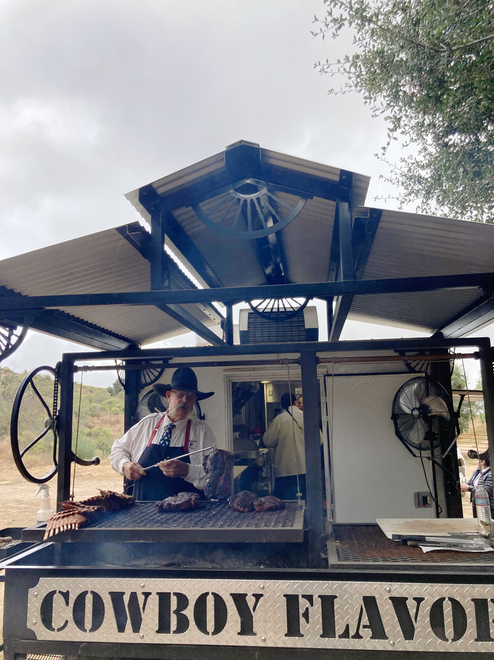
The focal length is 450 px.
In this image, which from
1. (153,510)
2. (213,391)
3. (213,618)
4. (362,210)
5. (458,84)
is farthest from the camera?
(458,84)

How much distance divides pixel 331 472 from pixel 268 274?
9.90 feet

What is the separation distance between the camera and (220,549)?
3.07 m

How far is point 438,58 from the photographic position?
27.8 feet

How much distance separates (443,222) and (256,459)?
6.11 m

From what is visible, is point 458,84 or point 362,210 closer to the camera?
point 362,210

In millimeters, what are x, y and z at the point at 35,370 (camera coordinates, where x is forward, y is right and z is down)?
(3875, -1813, 344)

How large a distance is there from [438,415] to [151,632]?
4.52 meters

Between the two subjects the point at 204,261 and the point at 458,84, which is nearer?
the point at 204,261

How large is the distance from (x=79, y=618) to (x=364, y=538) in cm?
186

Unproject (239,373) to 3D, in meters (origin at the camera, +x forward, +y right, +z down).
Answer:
(6.91, -0.12, 0.66)

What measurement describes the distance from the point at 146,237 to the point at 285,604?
2.37 metres

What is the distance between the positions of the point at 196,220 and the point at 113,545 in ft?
8.12

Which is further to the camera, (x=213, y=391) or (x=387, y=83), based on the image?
(x=387, y=83)

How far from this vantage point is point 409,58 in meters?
8.82

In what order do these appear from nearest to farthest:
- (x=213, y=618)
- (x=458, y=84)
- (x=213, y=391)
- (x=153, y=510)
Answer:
1. (x=213, y=618)
2. (x=153, y=510)
3. (x=213, y=391)
4. (x=458, y=84)

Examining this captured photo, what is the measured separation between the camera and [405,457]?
6.37 m

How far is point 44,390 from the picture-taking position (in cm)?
3366

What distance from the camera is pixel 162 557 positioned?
3146 mm

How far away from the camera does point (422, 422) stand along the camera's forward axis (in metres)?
5.86

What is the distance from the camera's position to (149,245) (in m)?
3.19

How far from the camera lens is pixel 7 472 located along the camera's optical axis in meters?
19.2

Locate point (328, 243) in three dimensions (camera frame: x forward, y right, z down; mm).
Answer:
(4289, 776, -820)
